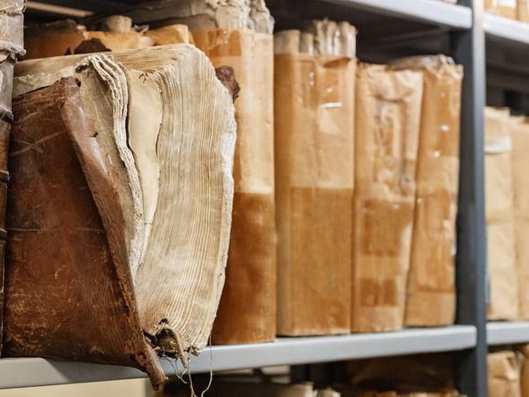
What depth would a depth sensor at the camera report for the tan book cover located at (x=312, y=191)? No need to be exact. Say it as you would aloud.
One hundred thirty-eight centimetres
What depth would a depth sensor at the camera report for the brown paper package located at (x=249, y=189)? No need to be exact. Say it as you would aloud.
One hundred thirty centimetres
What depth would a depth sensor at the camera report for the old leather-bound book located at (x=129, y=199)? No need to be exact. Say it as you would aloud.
One hundred nine centimetres
